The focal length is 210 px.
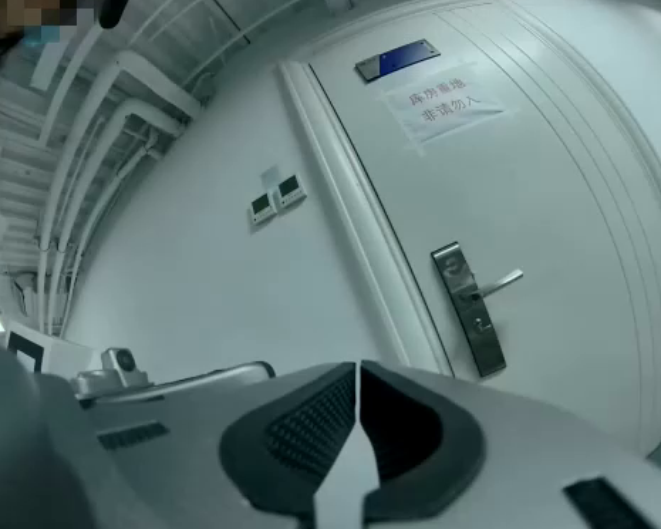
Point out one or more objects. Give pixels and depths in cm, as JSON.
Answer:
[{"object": "lock plate", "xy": [472, 310], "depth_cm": 42.1}]

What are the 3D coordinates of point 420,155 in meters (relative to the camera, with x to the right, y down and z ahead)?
(0.229, -0.287, 0.493)

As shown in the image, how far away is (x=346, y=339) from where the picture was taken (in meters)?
0.541

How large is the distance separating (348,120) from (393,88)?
0.570ft

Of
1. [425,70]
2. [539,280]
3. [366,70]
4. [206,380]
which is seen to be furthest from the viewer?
[366,70]

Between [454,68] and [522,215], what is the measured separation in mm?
510

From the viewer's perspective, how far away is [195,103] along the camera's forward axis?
0.870 meters

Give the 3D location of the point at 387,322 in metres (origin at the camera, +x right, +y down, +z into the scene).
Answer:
(0.130, 0.135, 0.480)

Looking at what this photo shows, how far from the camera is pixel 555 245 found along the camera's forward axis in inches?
13.96

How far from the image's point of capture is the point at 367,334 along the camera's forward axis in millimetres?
521

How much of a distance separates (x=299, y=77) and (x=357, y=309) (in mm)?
839

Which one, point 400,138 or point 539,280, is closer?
point 539,280

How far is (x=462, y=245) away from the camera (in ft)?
1.463

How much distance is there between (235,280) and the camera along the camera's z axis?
695 mm

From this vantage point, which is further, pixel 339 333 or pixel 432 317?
pixel 339 333

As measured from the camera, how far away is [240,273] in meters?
0.687

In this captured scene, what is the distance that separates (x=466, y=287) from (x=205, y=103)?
1.402 m

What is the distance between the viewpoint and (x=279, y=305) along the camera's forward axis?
0.623 meters
